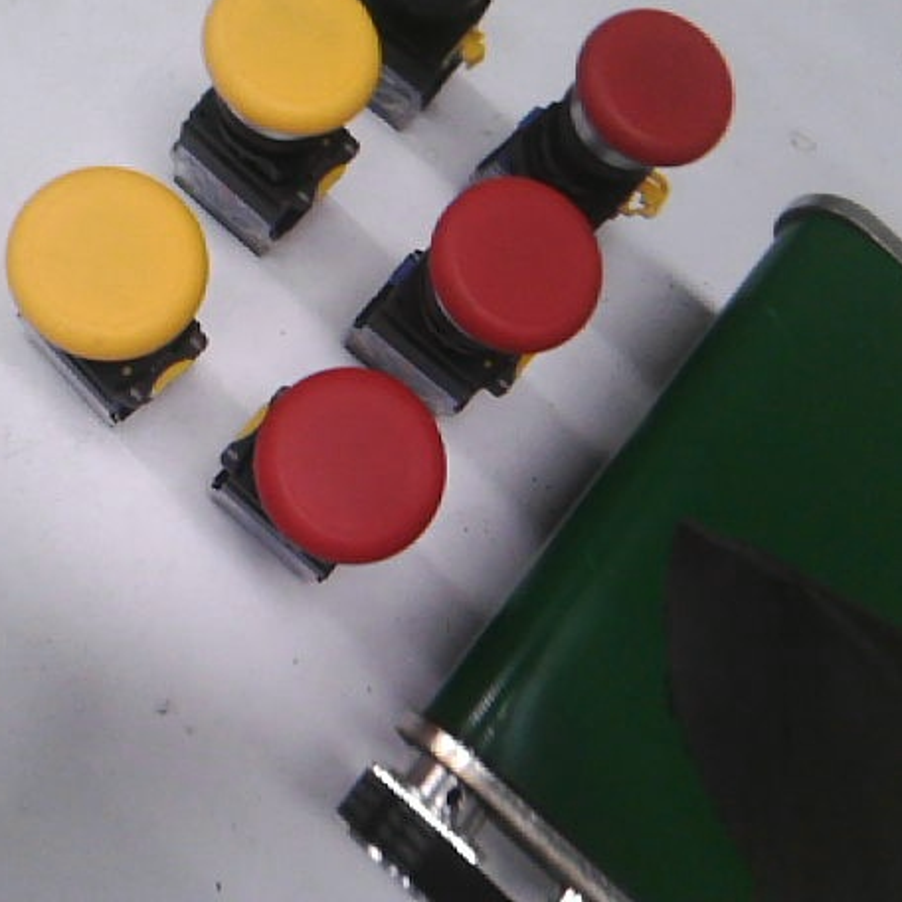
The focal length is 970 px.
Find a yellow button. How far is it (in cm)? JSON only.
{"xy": [107, 250], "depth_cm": 18.7}
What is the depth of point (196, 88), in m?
0.280
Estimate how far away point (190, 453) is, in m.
0.257
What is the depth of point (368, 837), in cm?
17.9
